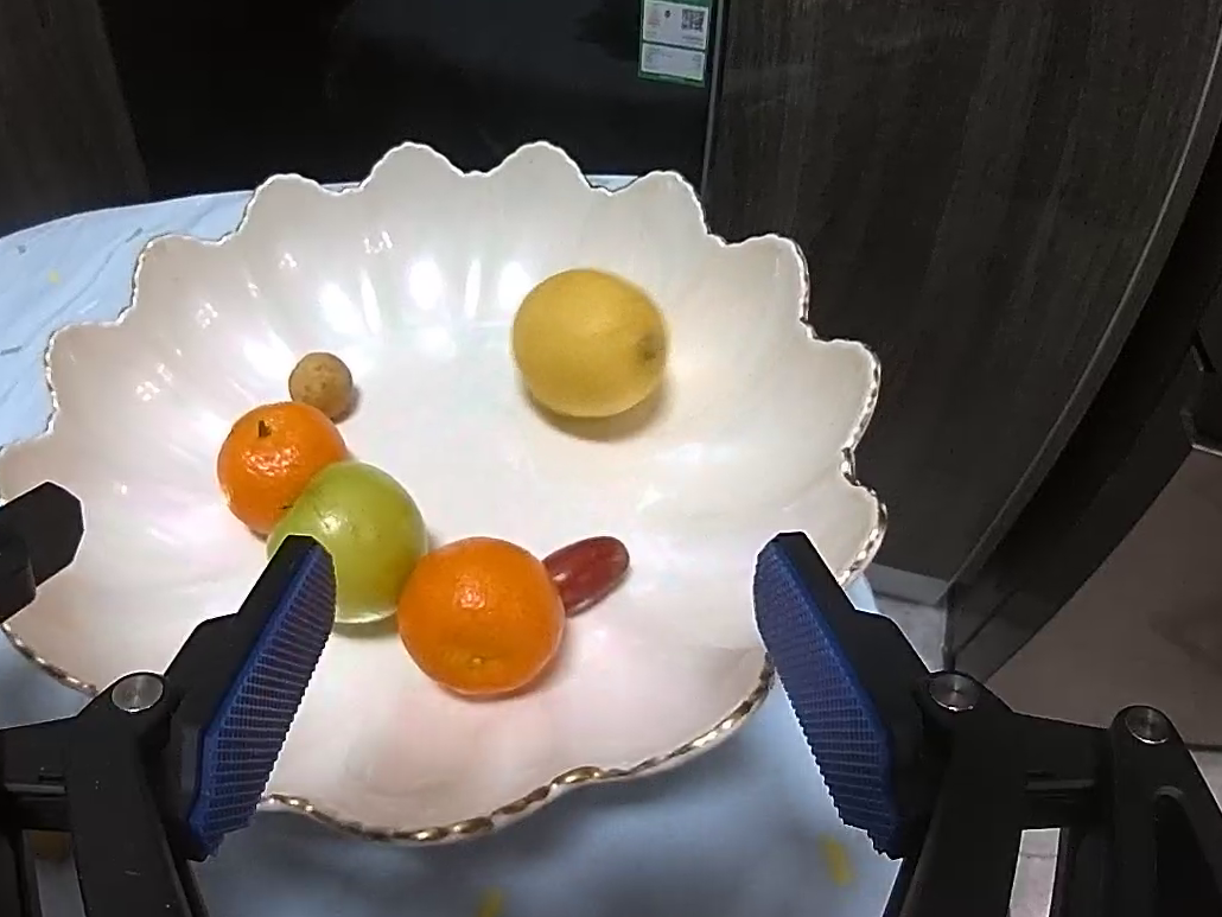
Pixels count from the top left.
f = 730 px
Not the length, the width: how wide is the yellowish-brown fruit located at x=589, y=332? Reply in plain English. To fit around the yellowish-brown fruit located at x=589, y=332, the fingers should spread 5.4 centimeters.
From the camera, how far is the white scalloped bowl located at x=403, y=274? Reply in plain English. Relative to the camera, the white scalloped bowl located at x=403, y=274 sits at a depth of 31.9 centimeters.
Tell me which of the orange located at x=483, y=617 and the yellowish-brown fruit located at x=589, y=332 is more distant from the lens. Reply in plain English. Of the orange located at x=483, y=617 and the yellowish-brown fruit located at x=589, y=332, the one sitting further away is the yellowish-brown fruit.
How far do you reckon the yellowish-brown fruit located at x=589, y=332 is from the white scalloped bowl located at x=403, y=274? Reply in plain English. distance from the yellowish-brown fruit located at x=589, y=332 to the white scalloped bowl located at x=403, y=274 is roughly 11.1 centimeters
